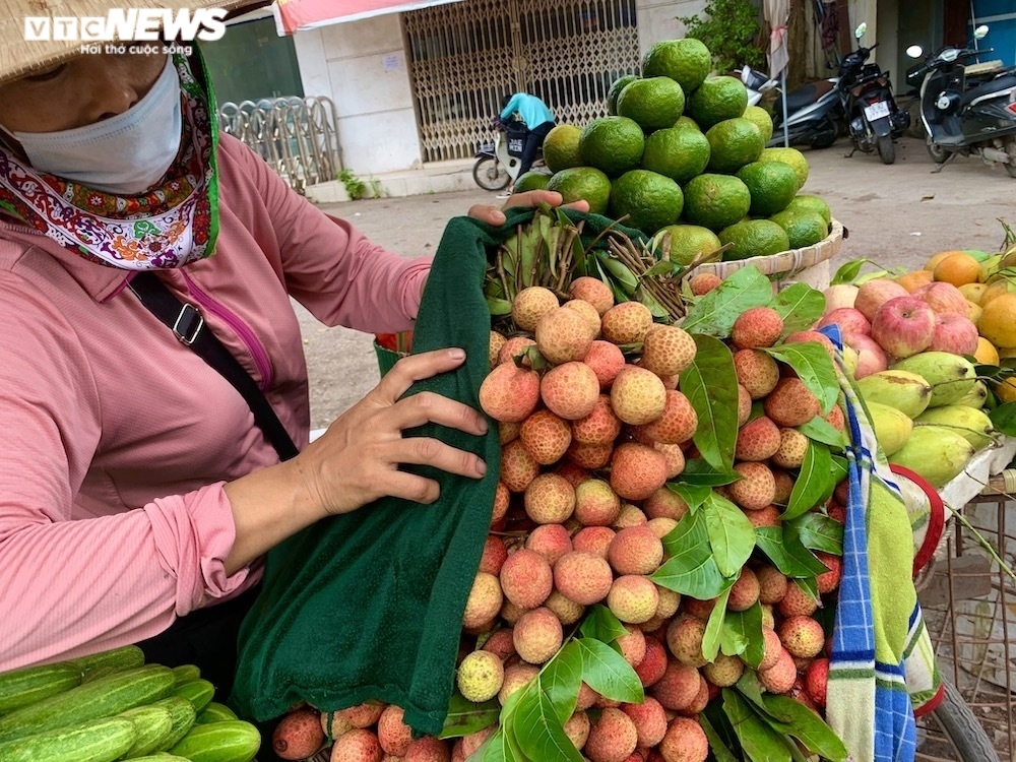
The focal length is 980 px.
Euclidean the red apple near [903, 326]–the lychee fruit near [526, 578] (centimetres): 47
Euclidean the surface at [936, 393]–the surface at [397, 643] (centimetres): 52
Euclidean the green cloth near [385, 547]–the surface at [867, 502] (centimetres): 32
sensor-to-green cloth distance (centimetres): 64
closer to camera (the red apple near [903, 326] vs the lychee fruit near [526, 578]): lychee fruit
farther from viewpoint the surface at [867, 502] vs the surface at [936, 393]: surface at [936, 393]
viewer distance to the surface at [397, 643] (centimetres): 61
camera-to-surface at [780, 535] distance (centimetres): 65
